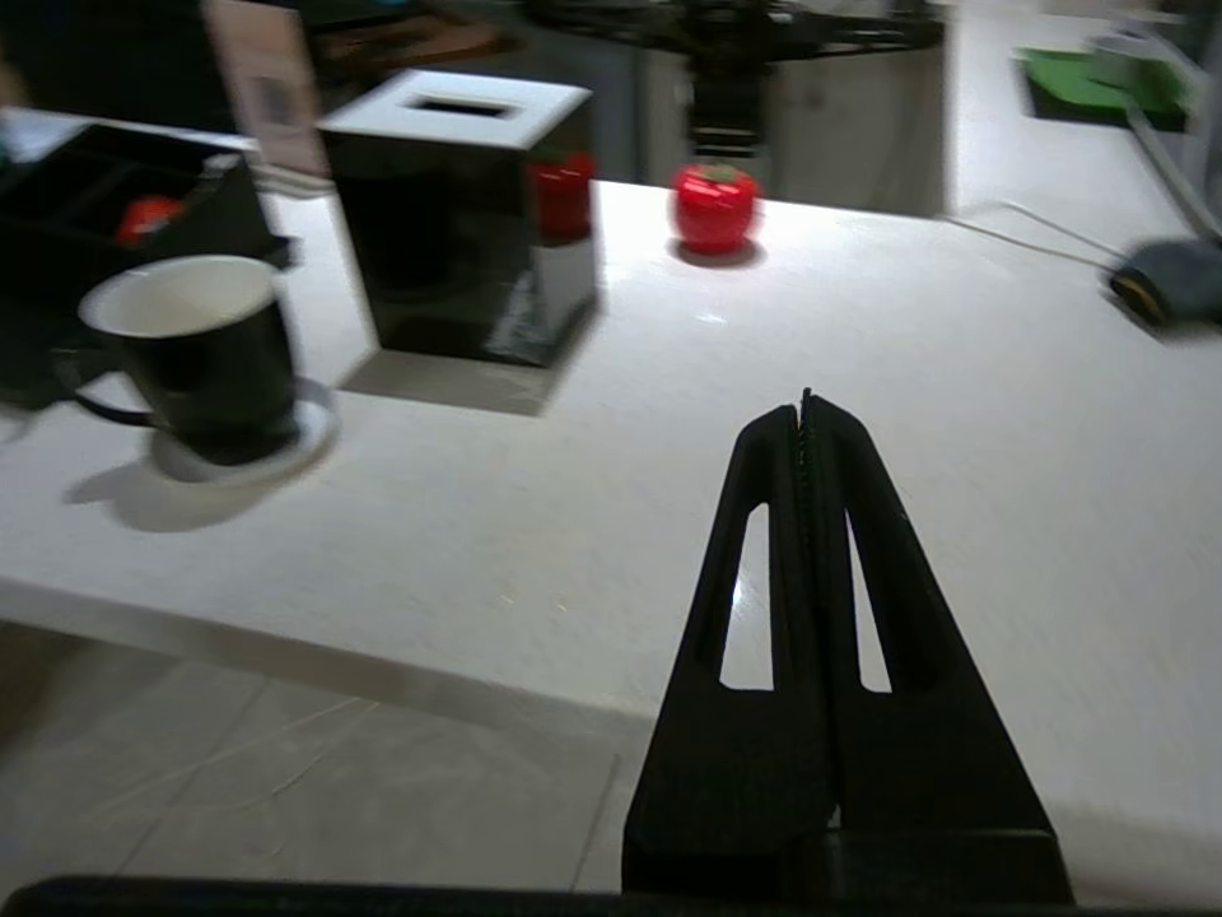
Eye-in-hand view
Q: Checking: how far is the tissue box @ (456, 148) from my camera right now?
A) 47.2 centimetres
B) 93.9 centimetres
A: A
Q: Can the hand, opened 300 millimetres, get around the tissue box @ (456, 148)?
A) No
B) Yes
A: B
